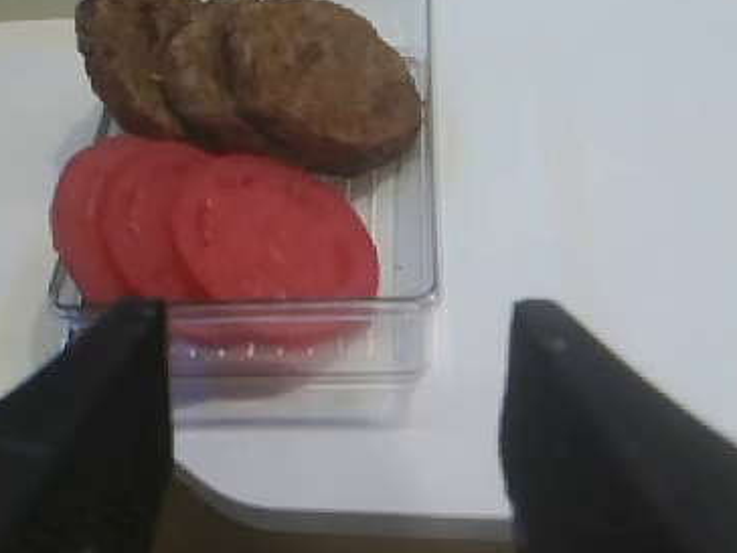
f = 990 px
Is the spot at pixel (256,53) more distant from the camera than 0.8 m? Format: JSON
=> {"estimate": false}
